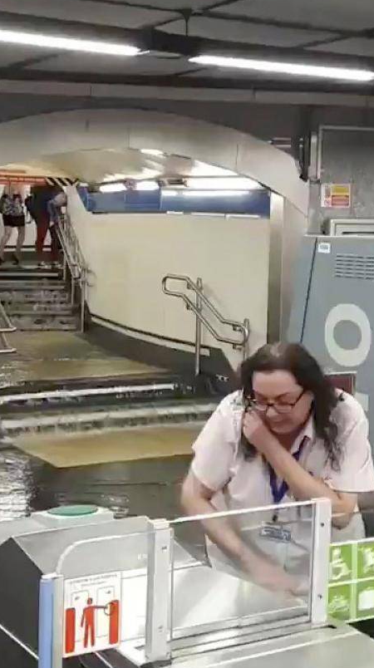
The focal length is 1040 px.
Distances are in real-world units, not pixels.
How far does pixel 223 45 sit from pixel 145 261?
20.2 feet

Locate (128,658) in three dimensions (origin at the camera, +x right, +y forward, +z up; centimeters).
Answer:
(-11, 193, -59)

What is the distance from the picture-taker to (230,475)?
2.82 metres

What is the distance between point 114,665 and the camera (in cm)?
200

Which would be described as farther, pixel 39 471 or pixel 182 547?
pixel 39 471

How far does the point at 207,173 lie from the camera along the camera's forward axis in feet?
34.5

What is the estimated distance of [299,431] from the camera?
9.11 ft

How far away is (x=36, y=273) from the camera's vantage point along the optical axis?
14.4 meters

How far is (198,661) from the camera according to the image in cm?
191

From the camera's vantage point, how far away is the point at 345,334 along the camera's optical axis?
4.20m

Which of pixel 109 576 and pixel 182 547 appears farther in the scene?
pixel 182 547

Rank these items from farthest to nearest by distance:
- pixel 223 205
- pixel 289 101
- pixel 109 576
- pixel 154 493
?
pixel 223 205 → pixel 289 101 → pixel 154 493 → pixel 109 576

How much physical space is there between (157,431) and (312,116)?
2959 millimetres

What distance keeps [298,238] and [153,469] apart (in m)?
2.74

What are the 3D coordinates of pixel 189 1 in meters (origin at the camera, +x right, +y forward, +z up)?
(0.02, 5.14, 1.66)

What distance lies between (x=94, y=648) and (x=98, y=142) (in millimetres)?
6543

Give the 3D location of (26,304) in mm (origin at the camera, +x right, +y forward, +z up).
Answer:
(-2100, 13518, 386)

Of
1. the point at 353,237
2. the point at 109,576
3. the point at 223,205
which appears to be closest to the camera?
the point at 109,576

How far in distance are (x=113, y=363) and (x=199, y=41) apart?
5557 millimetres

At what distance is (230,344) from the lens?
33.7ft

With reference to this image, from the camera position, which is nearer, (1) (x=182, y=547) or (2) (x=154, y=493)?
(1) (x=182, y=547)

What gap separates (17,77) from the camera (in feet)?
25.0

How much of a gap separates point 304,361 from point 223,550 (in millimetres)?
561
